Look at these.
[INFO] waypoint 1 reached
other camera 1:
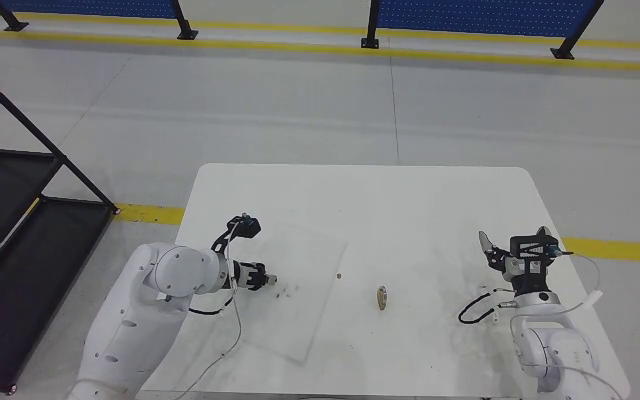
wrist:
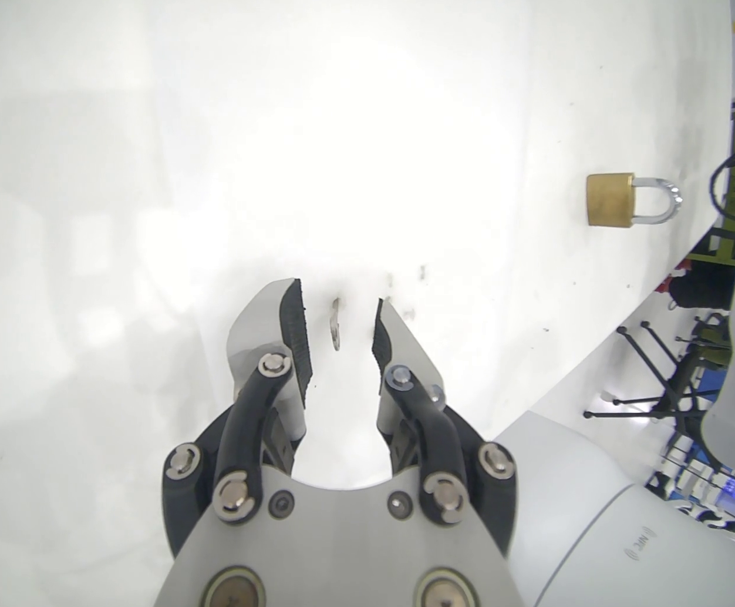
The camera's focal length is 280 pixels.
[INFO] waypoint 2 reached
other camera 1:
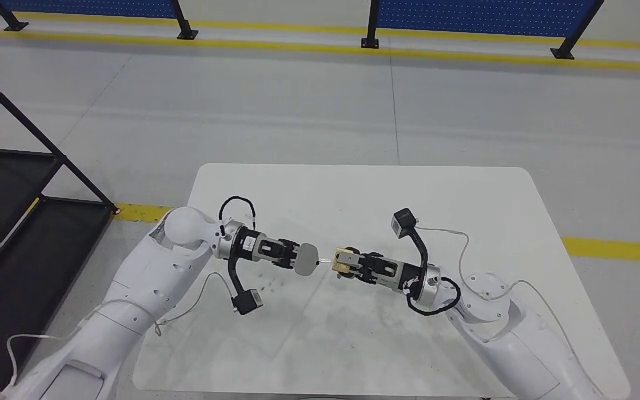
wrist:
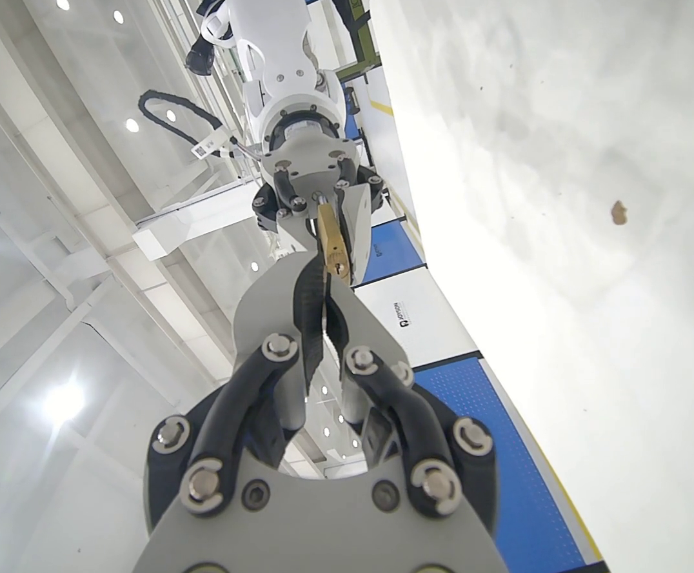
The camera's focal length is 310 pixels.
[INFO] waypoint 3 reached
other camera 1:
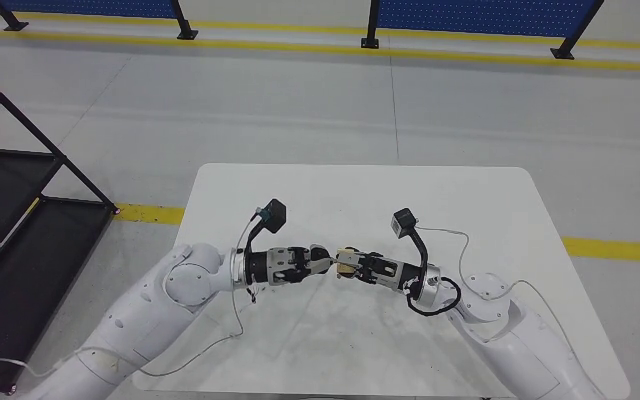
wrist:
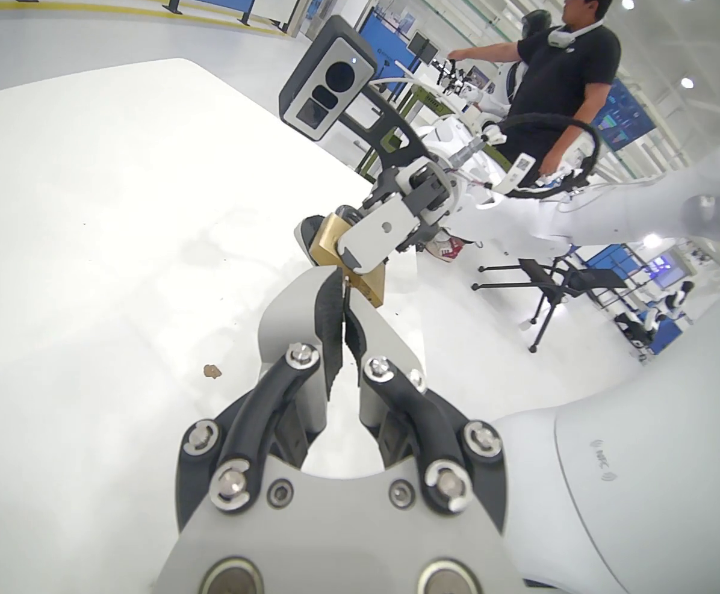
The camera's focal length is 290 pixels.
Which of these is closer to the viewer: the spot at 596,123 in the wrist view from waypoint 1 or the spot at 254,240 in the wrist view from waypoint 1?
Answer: the spot at 254,240 in the wrist view from waypoint 1
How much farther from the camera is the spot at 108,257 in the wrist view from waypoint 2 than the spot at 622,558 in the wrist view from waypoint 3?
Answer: 317.7 cm
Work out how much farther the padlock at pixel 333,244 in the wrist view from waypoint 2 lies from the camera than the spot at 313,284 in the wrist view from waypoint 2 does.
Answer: 3.8 cm
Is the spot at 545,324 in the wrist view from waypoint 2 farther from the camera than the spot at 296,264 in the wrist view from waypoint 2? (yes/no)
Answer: yes
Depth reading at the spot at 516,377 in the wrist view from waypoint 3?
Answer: 192.9 cm
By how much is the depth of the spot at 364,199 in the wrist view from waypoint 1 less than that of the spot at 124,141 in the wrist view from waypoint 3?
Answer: 16.4 cm
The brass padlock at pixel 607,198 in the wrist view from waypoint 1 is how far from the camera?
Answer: 23.4 cm
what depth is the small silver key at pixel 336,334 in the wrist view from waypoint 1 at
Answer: 15.5 cm
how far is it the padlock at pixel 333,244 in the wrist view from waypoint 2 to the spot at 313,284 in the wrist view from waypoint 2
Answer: 4.4 cm
